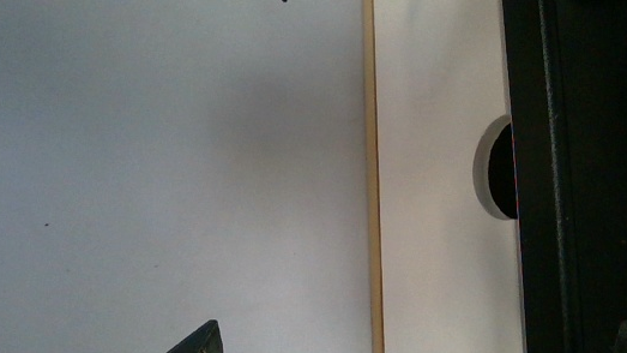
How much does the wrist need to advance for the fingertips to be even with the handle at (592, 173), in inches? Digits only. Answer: 1.4
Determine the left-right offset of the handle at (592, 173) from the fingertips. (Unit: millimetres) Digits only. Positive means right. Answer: 48
